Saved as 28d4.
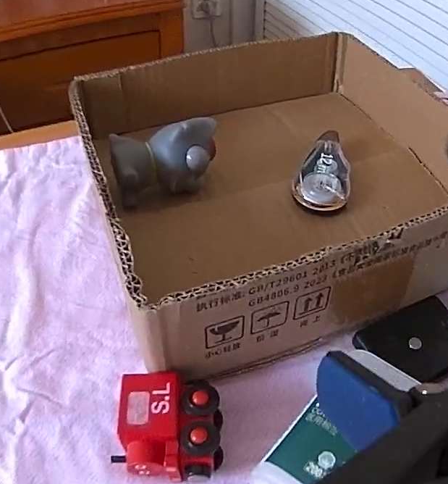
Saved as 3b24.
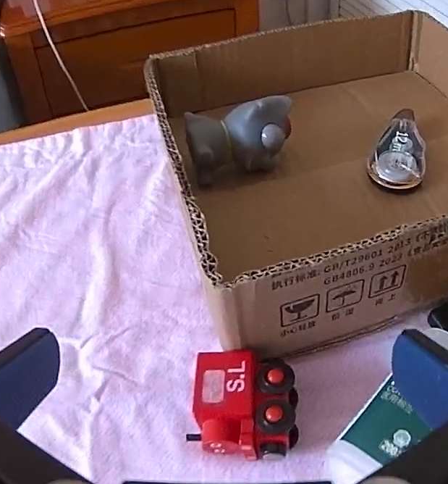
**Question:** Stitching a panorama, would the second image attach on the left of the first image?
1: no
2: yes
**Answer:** 2

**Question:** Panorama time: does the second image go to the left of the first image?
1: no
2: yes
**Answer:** 2

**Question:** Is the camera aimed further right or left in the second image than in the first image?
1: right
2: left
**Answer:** 2

